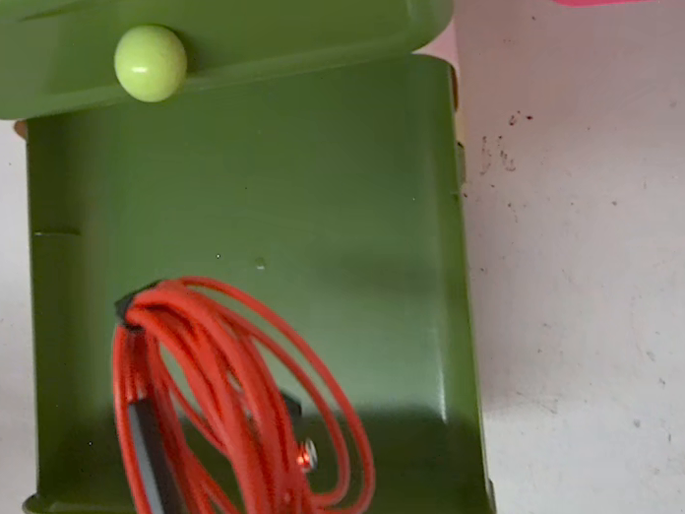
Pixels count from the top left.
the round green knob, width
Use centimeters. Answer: 2.3 centimetres.
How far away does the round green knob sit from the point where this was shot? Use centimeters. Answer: 21.7 centimetres.
